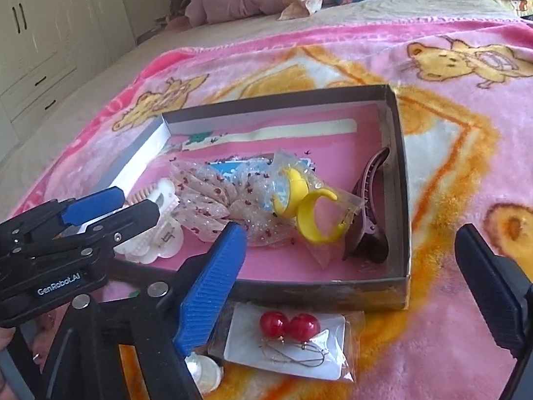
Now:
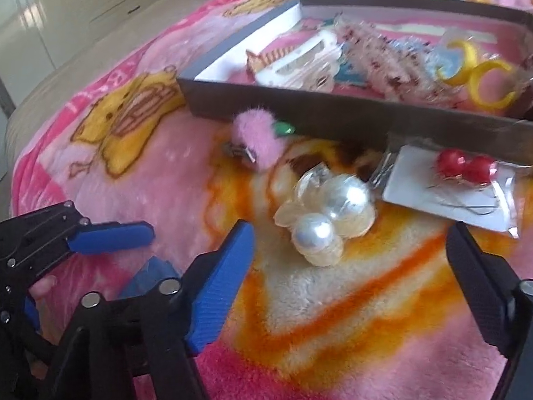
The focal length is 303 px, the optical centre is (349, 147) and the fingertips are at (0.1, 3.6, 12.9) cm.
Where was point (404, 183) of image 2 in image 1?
[238, 345]
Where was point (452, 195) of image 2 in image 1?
[280, 352]
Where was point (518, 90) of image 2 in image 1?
[347, 221]
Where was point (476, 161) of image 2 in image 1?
[295, 322]
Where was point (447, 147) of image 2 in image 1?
[269, 309]
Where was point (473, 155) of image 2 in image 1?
[292, 315]
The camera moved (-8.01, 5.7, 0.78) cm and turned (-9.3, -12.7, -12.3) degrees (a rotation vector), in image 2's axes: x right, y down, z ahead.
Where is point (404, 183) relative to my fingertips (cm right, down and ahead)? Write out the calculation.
Same point in image 1: (238, 345)
Lens distortion: too large to triangulate
Depth by eye: about 16.1 cm
Right of the camera = (x - centre x) * depth / focal length = (404 - 349) * 16.1 / 303 = 2.9 cm
Down from the camera = (y - centre y) * depth / focal length = (183 - 147) * 16.1 / 303 = 1.9 cm
Offset = (right, down, depth) - fingertips = (2.9, 1.9, 16.1) - (0.1, 3.6, 12.9) = (2.8, -1.7, 3.2) cm
Between the fingers? no
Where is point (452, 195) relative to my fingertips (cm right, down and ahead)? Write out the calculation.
Same point in image 1: (280, 352)
Lens distortion: too large to triangulate
Depth by eye: about 15.1 cm
Right of the camera: about 5.4 cm
Down from the camera: about 2.5 cm
Offset = (right, down, depth) - fingertips = (5.4, 2.5, 15.1) - (0.1, 3.6, 12.9) = (5.3, -1.1, 2.2) cm
Between the fingers? no
